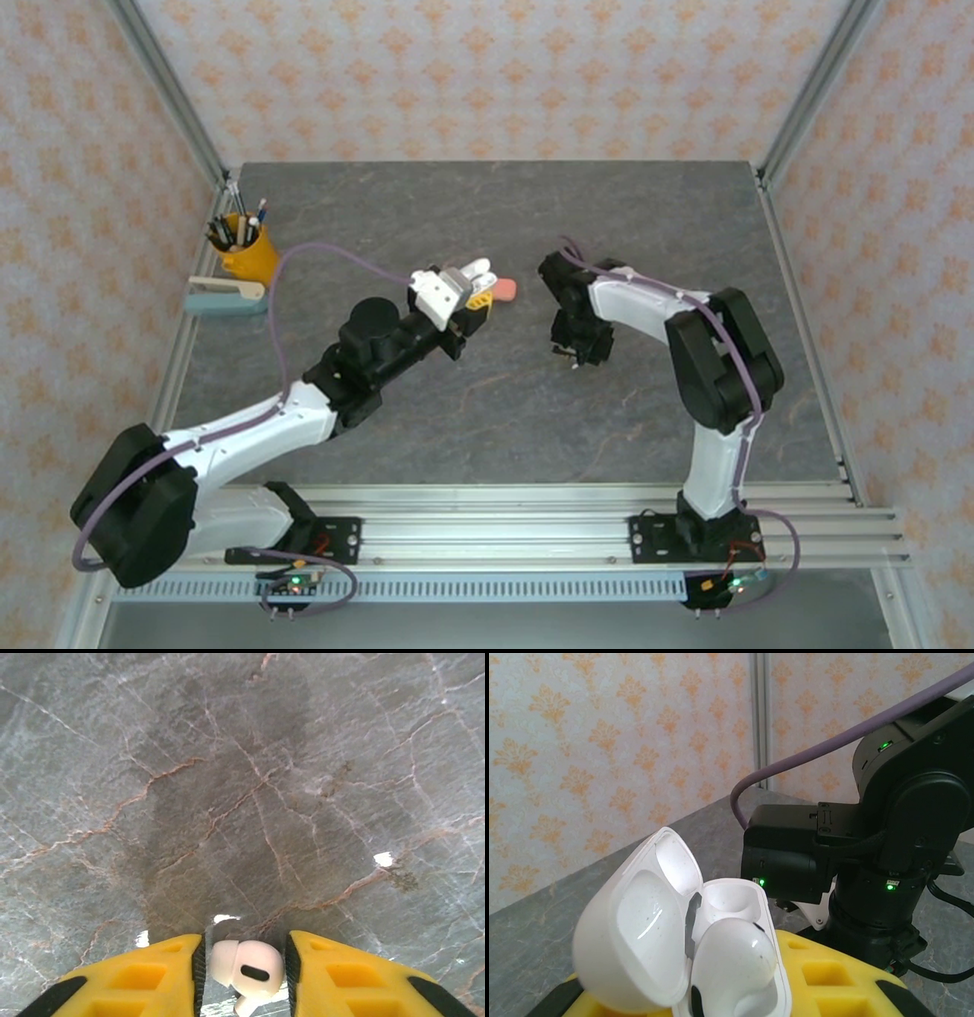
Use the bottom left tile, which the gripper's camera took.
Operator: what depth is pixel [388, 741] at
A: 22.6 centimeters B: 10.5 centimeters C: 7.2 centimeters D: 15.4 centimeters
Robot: C: 7.2 centimeters
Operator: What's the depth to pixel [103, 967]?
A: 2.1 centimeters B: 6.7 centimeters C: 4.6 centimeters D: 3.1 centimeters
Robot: B: 6.7 centimeters
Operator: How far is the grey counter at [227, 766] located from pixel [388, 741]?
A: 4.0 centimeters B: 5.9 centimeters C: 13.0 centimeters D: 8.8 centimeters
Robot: A: 4.0 centimeters
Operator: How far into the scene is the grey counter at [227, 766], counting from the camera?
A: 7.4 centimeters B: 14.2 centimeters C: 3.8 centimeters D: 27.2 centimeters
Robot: A: 7.4 centimeters
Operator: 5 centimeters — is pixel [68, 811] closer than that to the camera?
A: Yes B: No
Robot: B: No
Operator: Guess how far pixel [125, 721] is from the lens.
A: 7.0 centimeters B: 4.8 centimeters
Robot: A: 7.0 centimeters
